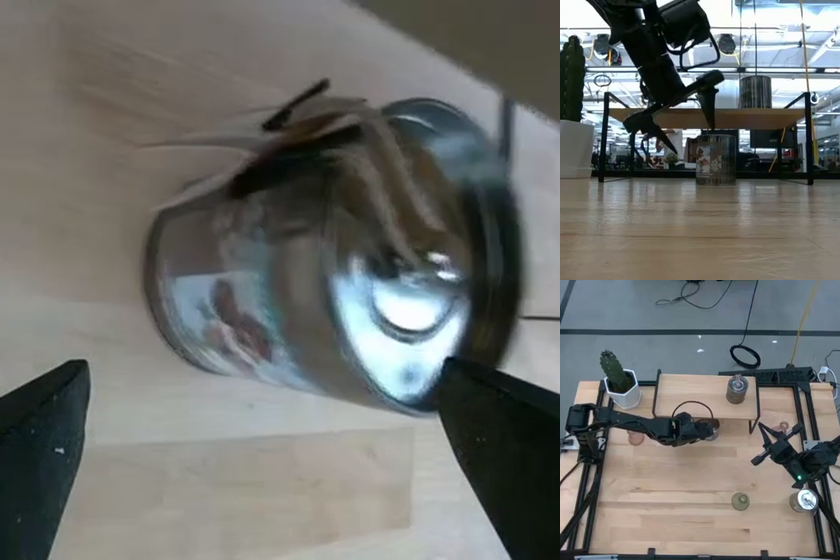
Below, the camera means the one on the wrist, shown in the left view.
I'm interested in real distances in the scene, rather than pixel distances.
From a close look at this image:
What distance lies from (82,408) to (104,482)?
0.079m

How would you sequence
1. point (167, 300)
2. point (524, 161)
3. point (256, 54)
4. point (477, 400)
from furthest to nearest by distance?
point (524, 161) → point (256, 54) → point (167, 300) → point (477, 400)

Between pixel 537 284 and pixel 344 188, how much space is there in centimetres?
26.3

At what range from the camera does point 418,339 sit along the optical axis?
4.73 inches

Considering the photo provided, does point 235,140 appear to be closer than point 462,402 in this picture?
No

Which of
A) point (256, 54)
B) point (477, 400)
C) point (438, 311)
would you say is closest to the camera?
point (477, 400)

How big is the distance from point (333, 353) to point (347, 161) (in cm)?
4.1

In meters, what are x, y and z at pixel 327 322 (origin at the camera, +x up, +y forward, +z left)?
(-0.009, 0.110, -0.010)

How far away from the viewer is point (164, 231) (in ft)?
0.552

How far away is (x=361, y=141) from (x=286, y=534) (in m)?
0.165

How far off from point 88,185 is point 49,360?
0.190 ft

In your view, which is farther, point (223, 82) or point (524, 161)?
point (524, 161)

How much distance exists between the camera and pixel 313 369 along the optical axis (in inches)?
4.77

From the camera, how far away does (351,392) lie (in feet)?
0.390

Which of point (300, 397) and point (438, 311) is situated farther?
point (300, 397)

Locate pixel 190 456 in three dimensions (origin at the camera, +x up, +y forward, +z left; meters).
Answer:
(-0.065, 0.182, 0.033)

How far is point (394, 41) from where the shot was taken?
0.842 feet

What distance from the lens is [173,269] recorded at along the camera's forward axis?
158 millimetres

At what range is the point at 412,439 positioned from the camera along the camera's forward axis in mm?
256

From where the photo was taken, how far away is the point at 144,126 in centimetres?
17.4

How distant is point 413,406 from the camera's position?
11.8 cm

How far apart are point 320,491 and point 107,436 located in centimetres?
10.1

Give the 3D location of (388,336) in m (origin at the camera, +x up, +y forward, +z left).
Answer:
(-0.012, 0.115, -0.023)
